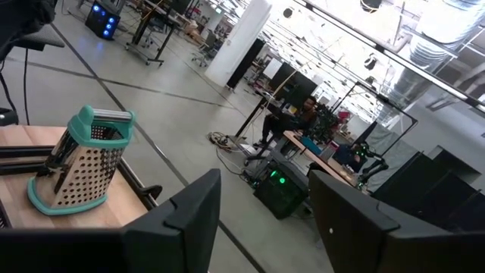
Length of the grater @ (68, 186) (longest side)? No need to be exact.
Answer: I'd put the grater @ (68, 186) at 26 cm.
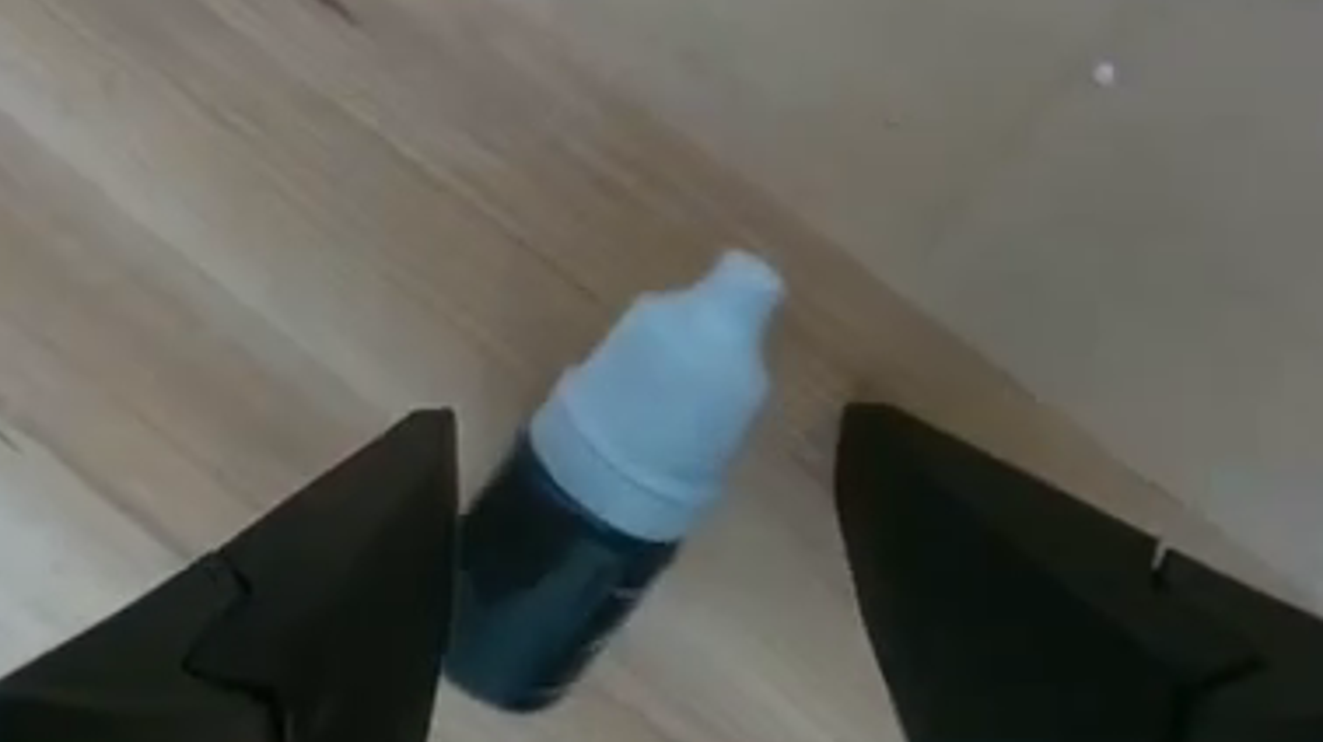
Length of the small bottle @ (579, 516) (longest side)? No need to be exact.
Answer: I'd put the small bottle @ (579, 516) at 5 cm.
